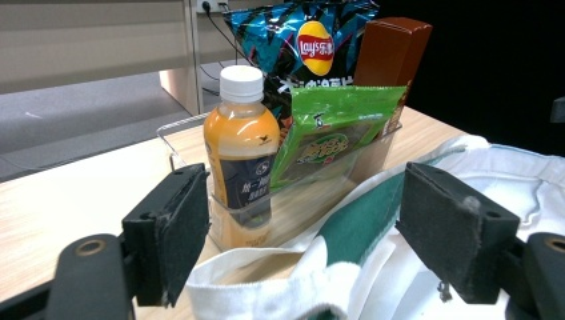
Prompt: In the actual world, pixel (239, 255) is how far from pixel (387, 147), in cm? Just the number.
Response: 23.6

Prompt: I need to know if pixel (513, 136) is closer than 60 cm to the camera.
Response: No

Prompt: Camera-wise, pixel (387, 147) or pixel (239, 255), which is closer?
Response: pixel (239, 255)

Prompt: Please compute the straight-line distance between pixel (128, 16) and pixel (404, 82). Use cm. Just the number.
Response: 134.2

